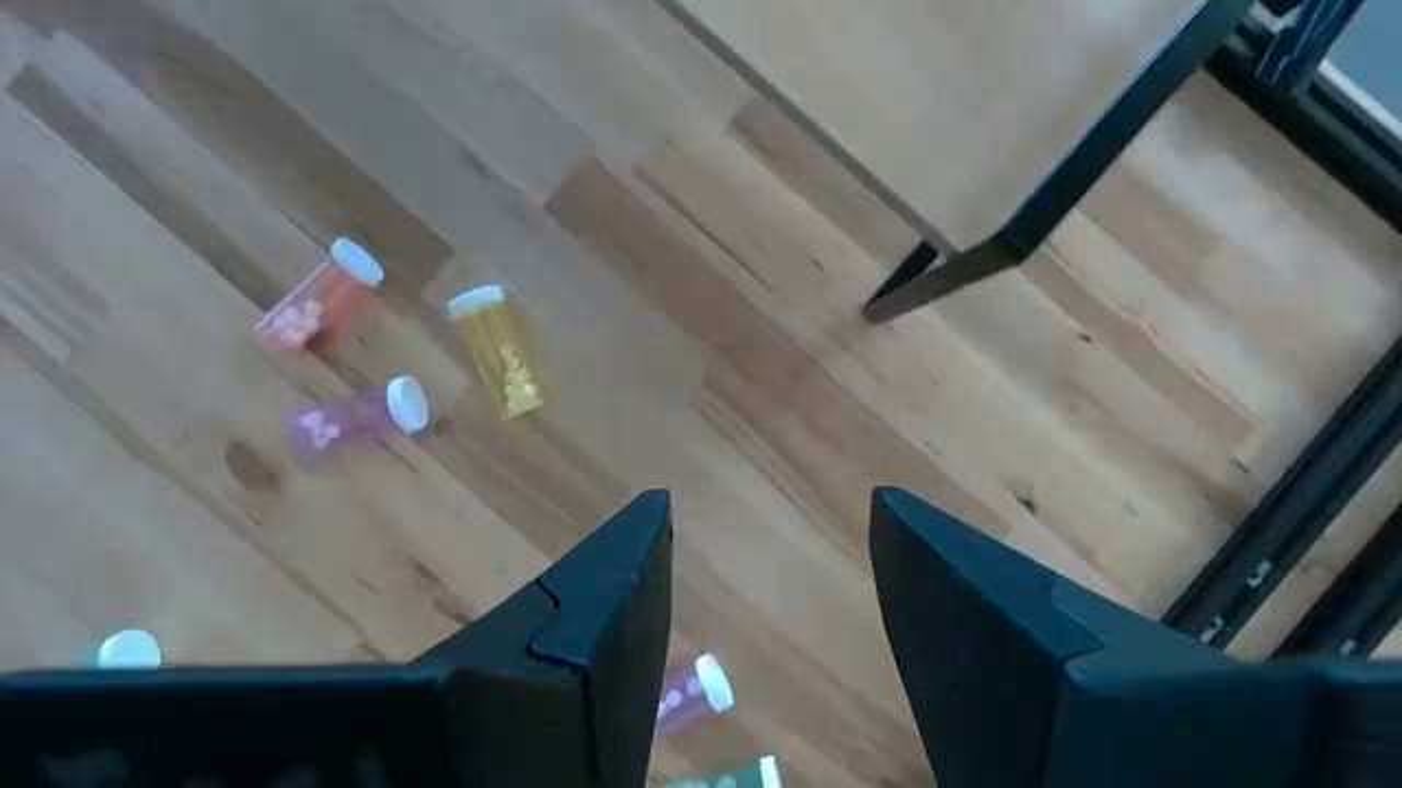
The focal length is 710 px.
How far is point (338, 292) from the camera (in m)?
0.358
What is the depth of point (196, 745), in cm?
3.4
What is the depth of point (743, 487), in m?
0.362
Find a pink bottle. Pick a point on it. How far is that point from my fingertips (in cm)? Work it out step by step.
Where the fingertips would meet: pixel (785, 515), depth: about 10.9 cm
Pink bottle: pixel (386, 412), depth: about 35.8 cm
Forward = object depth - fingertip depth = 35.8 - 10.9 = 24.9 cm
Right of the fingertips: about -17.8 cm
Down from the fingertips: about -0.9 cm
Distance = sqrt(forward^2 + right^2 + down^2) = sqrt(24.9^2 + (-17.8)^2 + (-0.9)^2) = 30.6 cm
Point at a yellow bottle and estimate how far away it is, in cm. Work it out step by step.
Position in the image: (485, 316)
Edges: (471, 291), (531, 411)
Size in the image = sqrt((531 - 471)^2 + (411 - 291)^2) = 134 px
Actual size: about 6.6 cm
Distance from the camera = focal length * actual size / size in the image = 710 * 6.6 / 134 = 35.0 cm
